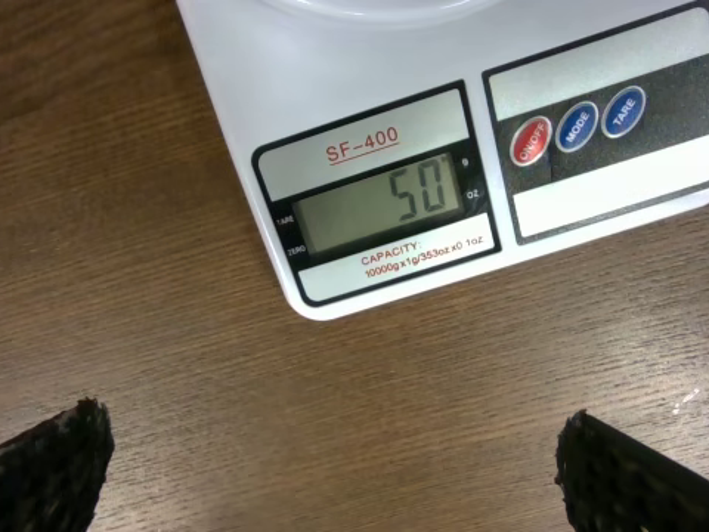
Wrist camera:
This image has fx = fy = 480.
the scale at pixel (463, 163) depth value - 15.1 cm.
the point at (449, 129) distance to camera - 14.8 cm.
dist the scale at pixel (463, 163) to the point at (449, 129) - 1.1 cm.
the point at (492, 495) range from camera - 19.6 cm.
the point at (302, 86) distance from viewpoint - 14.2 cm.
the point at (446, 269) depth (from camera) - 16.2 cm.
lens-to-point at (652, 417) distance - 18.9 cm.
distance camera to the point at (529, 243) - 16.1 cm.
